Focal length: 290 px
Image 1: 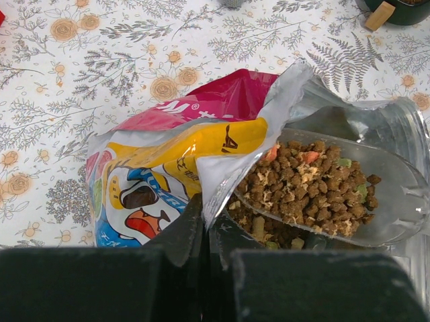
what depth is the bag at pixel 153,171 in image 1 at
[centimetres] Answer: approximately 15.7 centimeters
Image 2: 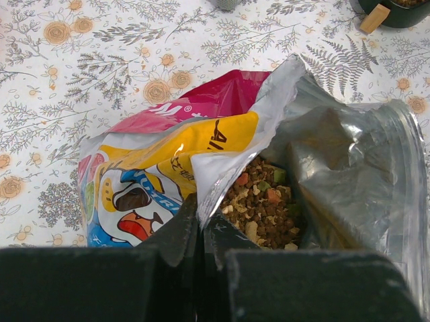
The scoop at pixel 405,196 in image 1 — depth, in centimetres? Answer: approximately 16.8 centimeters
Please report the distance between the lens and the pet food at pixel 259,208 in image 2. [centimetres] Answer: approximately 29.8 centimeters
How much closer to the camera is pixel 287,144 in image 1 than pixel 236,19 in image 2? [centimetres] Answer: 28.8 centimeters
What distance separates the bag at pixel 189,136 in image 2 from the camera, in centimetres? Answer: approximately 14.9 centimeters
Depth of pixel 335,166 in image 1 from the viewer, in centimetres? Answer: approximately 17.3 centimeters
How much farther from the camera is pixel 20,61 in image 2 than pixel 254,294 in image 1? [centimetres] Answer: 38.8 centimeters
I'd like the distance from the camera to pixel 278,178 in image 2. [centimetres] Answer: approximately 31.4 centimeters
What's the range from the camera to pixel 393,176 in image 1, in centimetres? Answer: approximately 17.3 centimeters
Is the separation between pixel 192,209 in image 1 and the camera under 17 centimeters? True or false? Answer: true
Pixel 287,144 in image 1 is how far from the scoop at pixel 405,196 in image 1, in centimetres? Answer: approximately 7.4 centimeters
